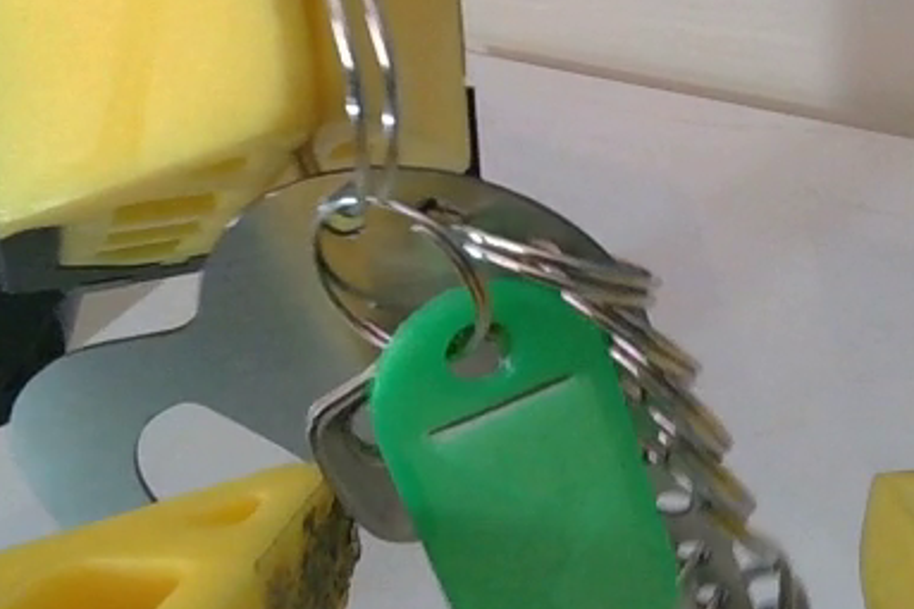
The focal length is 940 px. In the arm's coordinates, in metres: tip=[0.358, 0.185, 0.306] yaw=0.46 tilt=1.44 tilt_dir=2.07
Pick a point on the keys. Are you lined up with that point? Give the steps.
Keys: pixel (516, 500)
Where the gripper would land if it went straight down: (607, 512)
Error right in the image ≈ -0.007 m
Error up in the image ≈ -0.001 m
Image right, in the arm's axes = (cos(yaw), sin(yaw)) = (cos(0.46), sin(0.46)) = (0.896, 0.444)
Image up, in the arm's axes = (-sin(yaw), cos(yaw)) = (-0.444, 0.896)
Move = error right × image right + error up × image up = -0.007 × (0.896, 0.444) + (-0.001) × (-0.444, 0.896) = (-0.006, -0.004) m
Target = tip + move = (0.358, 0.185) + (-0.006, -0.004) = (0.352, 0.181) m
Length of the move = √((-0.006)² + (-0.004)²) = 0.007 m
Lined up (within 0.02 m)? 0.007 < 0.02, so yes
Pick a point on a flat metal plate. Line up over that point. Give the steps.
Flat metal plate: pixel (244, 323)
Where the gripper would land if it went straight down: (607, 512)
Error right in the image ≈ -0.034 m
Error up in the image ≈ 0.015 m
Image right, in the arm's axes = (cos(yaw), sin(yaw)) = (cos(0.46), sin(0.46)) = (0.896, 0.444)
Image up, in the arm's axes = (-sin(yaw), cos(yaw)) = (-0.444, 0.896)
Move = error right × image right + error up × image up = -0.034 × (0.896, 0.444) + 0.015 × (-0.444, 0.896) = (-0.037, -0.002) m
Target = tip + move = (0.358, 0.185) + (-0.037, -0.002) = (0.321, 0.183) m
Length of the move = √((-0.037)² + (-0.002)²) = 0.037 m
Already lined up (within 0.02 m)? 0.037 ≥ 0.02, so no
